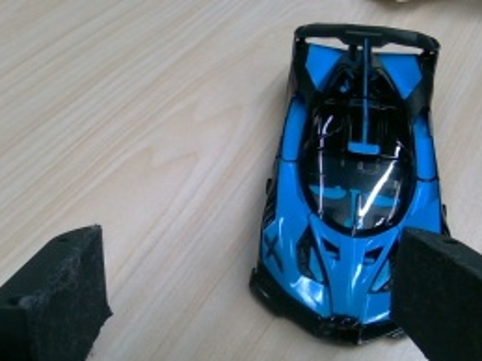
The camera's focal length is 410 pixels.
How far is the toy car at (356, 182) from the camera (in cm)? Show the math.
Physical size ≈ 6.3 cm
Opposite edges: (275, 168), (440, 197)
Size in the image = √((440 - 275)² + (197 - 168)²) = 168 px
Depth = focal length · physical size / size in the image = 410 · 6.3 / 168 = 15.4 cm
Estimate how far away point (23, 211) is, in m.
0.18
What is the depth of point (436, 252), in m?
0.08
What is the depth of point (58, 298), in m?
0.07
